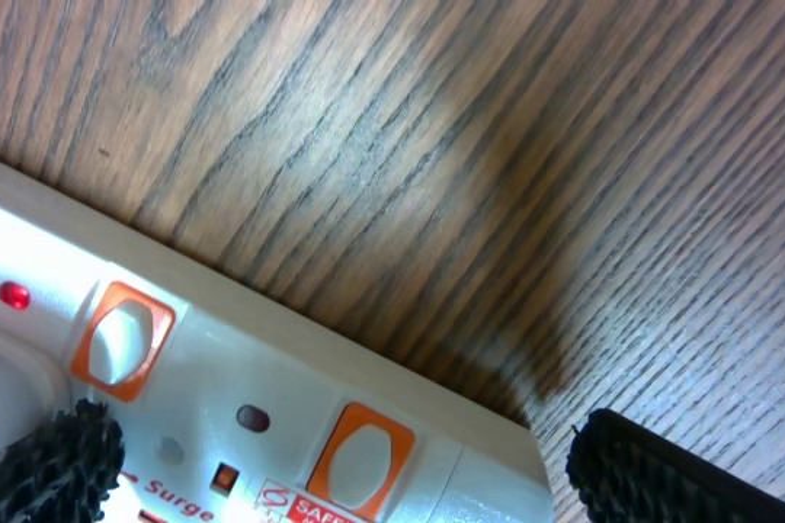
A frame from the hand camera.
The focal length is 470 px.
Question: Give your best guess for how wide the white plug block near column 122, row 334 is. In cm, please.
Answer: 1.1 centimeters

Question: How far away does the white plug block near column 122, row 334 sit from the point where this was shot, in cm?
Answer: 9.3 centimeters

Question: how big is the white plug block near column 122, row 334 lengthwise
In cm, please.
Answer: 1.7 centimeters

